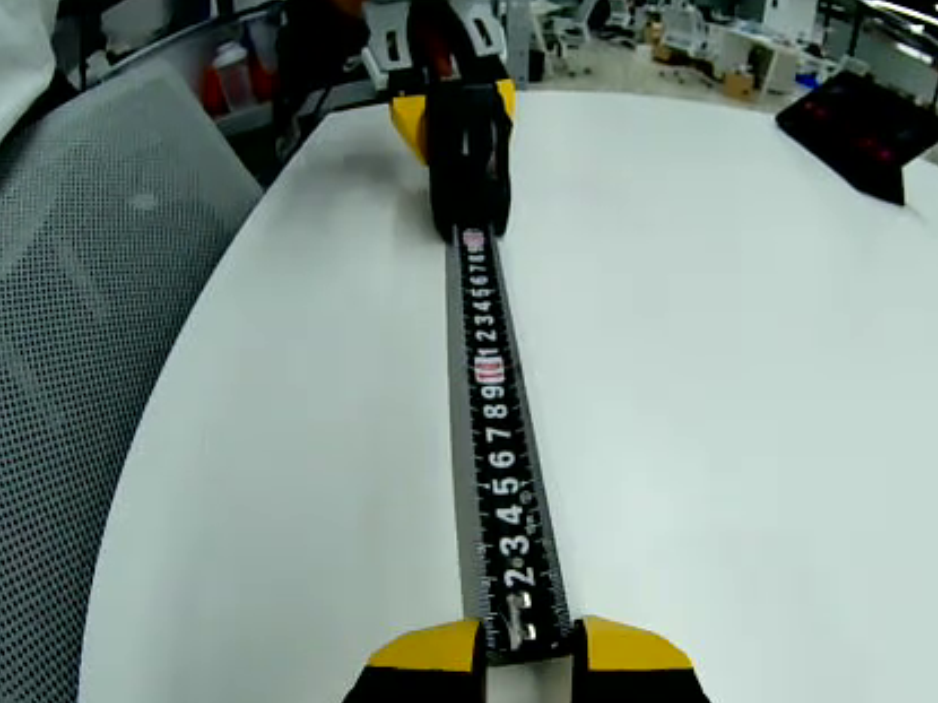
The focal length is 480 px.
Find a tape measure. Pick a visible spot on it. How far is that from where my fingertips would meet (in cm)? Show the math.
Where the fingertips would meet: pixel (545, 601), depth ≈ 12.5 cm
Tape measure: pixel (507, 536), depth ≈ 13.7 cm
Forward = object depth - fingertip depth = 13.7 - 12.5 = 1.2 cm
Right of the fingertips ≈ -1.1 cm
Down from the fingertips ≈ -1.6 cm
Total distance = √(forward² + right² + down²) = √(1.2² + (-1.1)² + (-1.6)²) = 2.3 cm
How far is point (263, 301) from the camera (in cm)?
23.2
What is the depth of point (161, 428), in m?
0.170
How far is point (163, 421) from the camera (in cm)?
17.2
